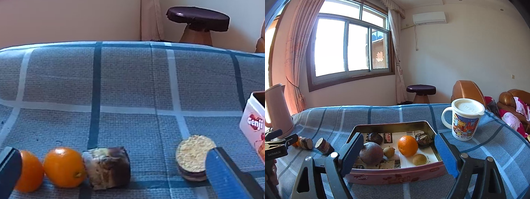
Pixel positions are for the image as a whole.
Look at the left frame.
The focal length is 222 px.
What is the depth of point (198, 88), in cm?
29.2
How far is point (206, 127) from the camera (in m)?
0.251
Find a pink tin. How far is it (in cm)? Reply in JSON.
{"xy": [264, 150], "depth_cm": 19.3}
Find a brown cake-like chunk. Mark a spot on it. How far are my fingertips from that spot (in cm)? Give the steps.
Where the fingertips would meet: at (112, 144), depth ≈ 13.1 cm
Brown cake-like chunk: at (107, 168), depth ≈ 16.6 cm
Forward = object depth - fingertip depth = 16.6 - 13.1 = 3.5 cm
Right of the fingertips ≈ -0.4 cm
Down from the fingertips ≈ 3.0 cm
Straight-line distance = √(forward² + right² + down²) = √(3.5² + (-0.4)² + 3.0²) = 4.6 cm
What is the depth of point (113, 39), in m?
1.993
